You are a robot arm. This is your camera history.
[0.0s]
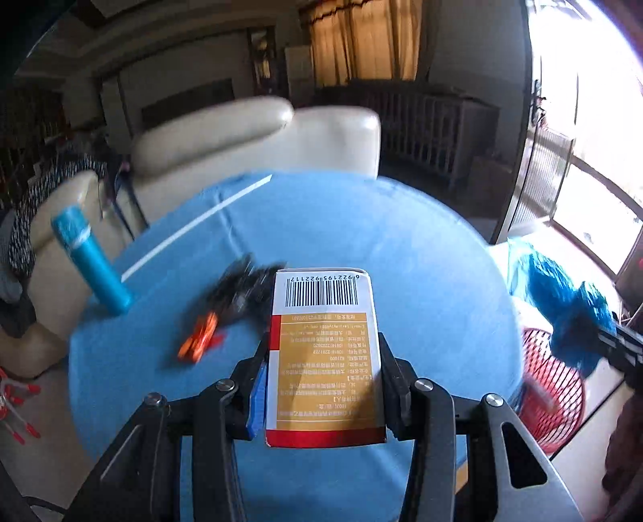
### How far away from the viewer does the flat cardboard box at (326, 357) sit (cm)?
The depth is 9.5 cm.

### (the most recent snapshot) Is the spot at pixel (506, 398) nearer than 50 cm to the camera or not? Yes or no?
yes

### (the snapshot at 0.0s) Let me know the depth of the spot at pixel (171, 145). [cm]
The spot at pixel (171, 145) sits about 54.4 cm away.

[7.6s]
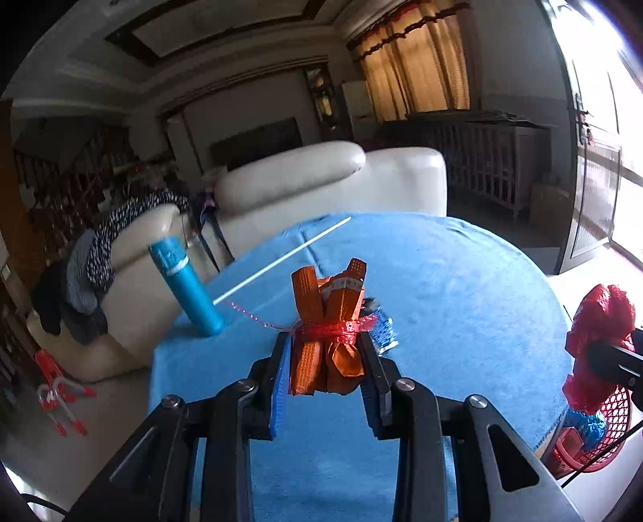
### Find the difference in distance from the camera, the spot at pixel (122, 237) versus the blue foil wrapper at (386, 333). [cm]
Roughly 32.0 cm farther from the camera.

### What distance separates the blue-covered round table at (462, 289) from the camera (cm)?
I'd say 41.9 cm.

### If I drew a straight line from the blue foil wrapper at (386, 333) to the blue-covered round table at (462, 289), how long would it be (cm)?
Looks like 18.7 cm.

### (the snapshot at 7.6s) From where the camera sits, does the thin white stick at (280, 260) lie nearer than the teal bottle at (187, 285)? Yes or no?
no

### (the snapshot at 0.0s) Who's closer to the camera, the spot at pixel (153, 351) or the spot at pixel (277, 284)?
The spot at pixel (277, 284), it seems.

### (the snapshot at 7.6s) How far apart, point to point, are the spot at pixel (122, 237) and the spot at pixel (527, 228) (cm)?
Roughly 261.9 cm in a straight line.

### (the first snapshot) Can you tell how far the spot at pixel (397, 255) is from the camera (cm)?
Around 41.1 cm.

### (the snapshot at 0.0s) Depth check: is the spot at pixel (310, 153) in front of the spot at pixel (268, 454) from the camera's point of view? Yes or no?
no

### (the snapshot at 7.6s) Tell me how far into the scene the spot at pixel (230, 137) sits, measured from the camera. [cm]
The spot at pixel (230, 137) sits about 388.6 cm away.

